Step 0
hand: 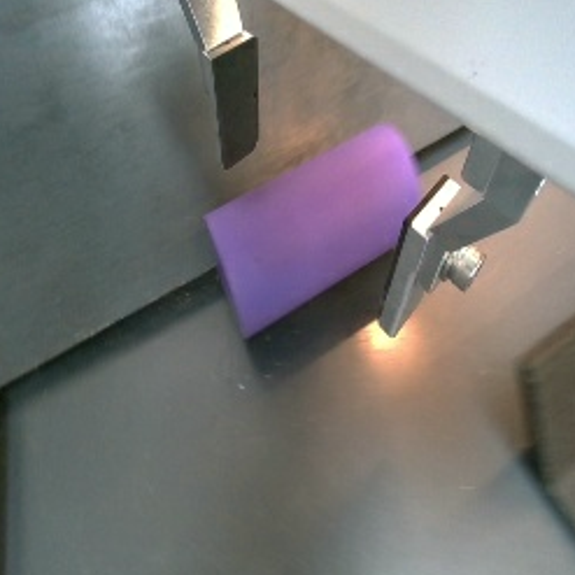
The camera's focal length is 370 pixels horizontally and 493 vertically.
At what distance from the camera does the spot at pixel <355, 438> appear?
approx. 16.2 centimetres
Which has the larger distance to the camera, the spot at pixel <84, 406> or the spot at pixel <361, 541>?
the spot at pixel <84, 406>
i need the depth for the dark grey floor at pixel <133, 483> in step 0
approx. 15.9 centimetres
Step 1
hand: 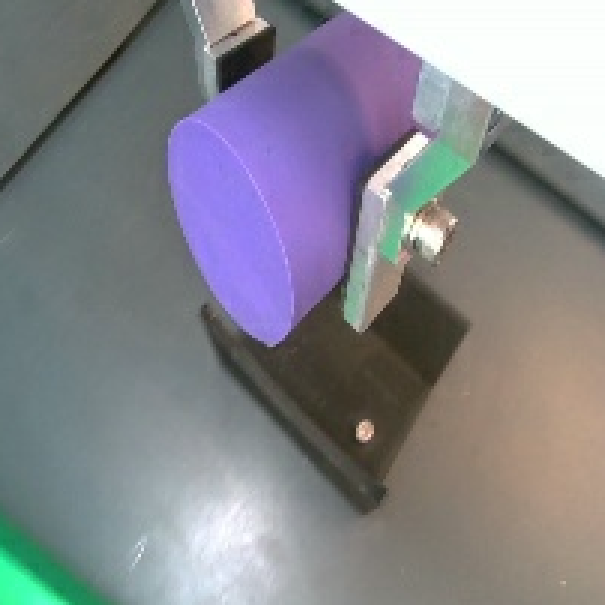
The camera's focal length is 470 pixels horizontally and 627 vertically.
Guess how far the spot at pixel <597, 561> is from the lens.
approx. 28.6 centimetres
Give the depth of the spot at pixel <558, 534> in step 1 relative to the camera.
approx. 29.0 centimetres
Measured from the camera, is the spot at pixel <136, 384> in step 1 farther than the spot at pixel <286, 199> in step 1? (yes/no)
yes
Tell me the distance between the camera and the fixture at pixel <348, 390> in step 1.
approx. 30.7 centimetres
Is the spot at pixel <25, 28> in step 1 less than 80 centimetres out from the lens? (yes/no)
yes
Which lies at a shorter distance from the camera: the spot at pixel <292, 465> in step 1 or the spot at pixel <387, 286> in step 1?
the spot at pixel <387, 286> in step 1
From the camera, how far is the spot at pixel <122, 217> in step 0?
approx. 19.0 centimetres
